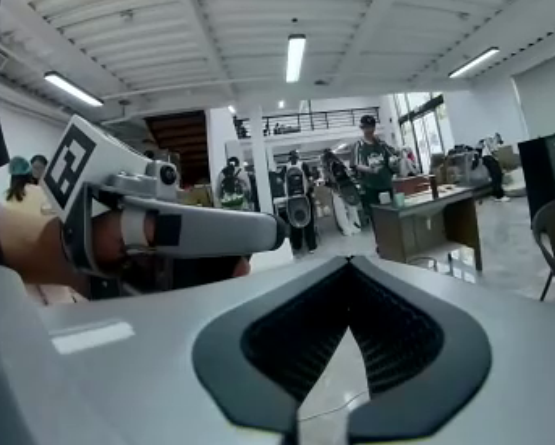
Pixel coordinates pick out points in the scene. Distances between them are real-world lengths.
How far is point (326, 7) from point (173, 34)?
1.808 meters

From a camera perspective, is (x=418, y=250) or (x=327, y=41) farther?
(x=327, y=41)

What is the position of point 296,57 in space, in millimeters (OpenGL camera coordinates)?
(134, 1947, -2487)

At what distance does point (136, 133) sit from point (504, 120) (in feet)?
22.918

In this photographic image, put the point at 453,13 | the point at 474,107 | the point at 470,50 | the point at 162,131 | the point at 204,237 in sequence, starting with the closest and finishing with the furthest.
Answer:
the point at 204,237 < the point at 453,13 < the point at 470,50 < the point at 474,107 < the point at 162,131

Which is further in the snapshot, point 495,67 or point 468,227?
point 495,67

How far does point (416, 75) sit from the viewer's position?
3.436m

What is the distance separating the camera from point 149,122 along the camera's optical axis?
444.9 centimetres

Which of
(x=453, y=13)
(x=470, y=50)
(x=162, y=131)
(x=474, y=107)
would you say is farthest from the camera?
(x=162, y=131)

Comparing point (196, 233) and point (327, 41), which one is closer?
point (196, 233)

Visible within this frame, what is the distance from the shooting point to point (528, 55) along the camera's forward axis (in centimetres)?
205.6

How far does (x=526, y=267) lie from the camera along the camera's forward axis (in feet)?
4.547

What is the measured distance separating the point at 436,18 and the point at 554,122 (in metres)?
3.169

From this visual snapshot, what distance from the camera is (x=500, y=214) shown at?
8.660 ft

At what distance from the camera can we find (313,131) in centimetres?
407.5

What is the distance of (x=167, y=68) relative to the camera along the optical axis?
10.075 ft

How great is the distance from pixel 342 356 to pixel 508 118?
466.8cm

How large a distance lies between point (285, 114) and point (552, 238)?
414.2 cm

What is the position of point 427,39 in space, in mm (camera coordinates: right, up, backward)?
(2113, 2606, -2372)

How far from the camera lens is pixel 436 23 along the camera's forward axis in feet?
6.435

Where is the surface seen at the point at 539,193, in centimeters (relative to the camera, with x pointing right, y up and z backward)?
(262.4, 6.3, -159.9)

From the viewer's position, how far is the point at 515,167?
10.505 feet

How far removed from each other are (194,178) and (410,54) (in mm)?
4654
